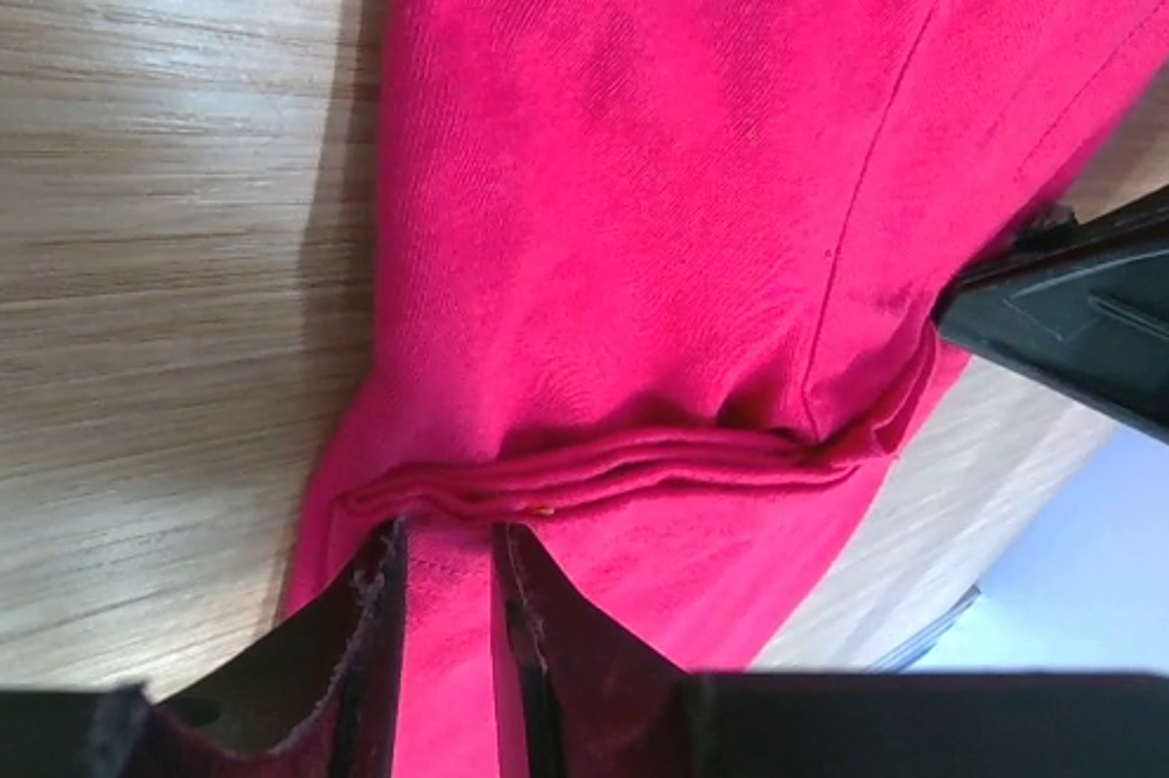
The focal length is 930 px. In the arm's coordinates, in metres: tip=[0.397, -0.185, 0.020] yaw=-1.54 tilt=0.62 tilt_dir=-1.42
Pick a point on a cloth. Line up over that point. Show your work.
Cloth: at (717, 97)
Going straight down, the gripper lands at: (447, 525)
Gap right in the image ≈ 0.050 m
Gap up in the image ≈ 0.058 m
Image right, in the arm's axes = (cos(yaw), sin(yaw)) = (cos(-1.54), sin(-1.54)) = (0.031, -1.000)
Image up, in the arm's axes = (-sin(yaw), cos(yaw)) = (1.000, 0.031)
Move = gap right × image right + gap up × image up = 0.050 × (0.031, -1.000) + 0.058 × (1.000, 0.031) = (0.060, -0.048) m
New position = tip + move = (0.397, -0.185) + (0.060, -0.048) = (0.457, -0.233) m
Distance to move = √(0.060² + (-0.048)²) = 0.077 m
Lined up before the move (within 0.02 m)? 0.077 ≥ 0.02, so no
